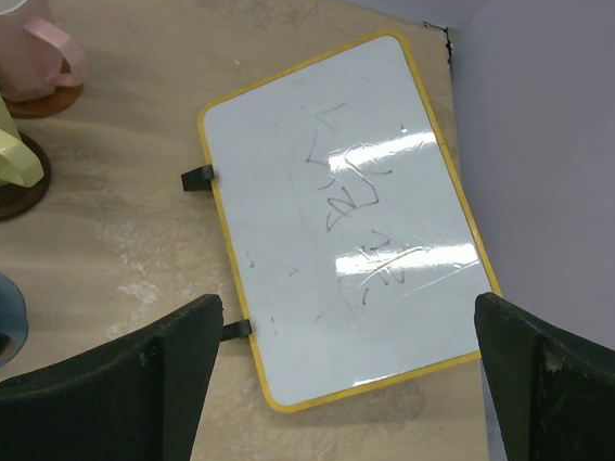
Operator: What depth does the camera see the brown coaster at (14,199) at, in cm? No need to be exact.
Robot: 35
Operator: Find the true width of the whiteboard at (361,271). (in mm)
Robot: 208
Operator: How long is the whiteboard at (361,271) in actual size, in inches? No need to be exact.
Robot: 12
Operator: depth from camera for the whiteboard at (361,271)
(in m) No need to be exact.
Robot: 0.36
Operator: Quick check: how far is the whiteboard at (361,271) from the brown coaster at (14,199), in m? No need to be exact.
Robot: 0.30
